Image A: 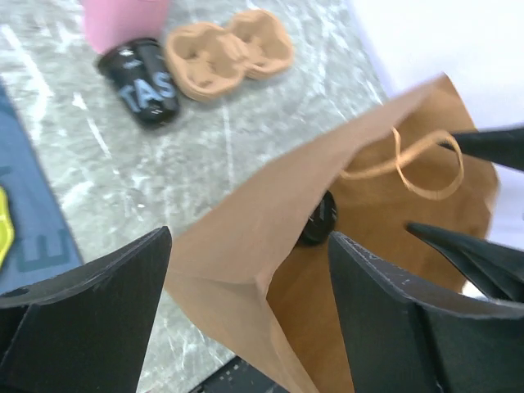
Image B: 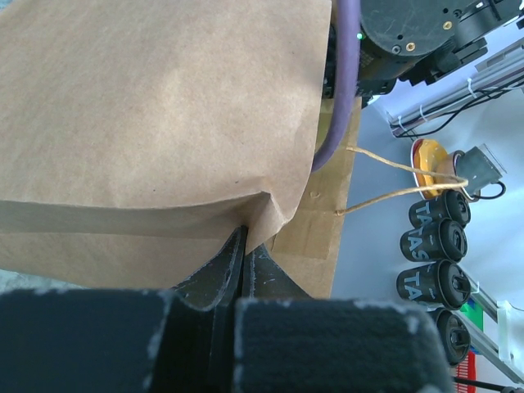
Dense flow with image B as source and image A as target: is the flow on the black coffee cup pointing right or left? left
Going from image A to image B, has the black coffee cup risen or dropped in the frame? dropped
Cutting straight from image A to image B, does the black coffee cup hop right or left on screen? right
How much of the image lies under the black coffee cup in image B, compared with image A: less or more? less
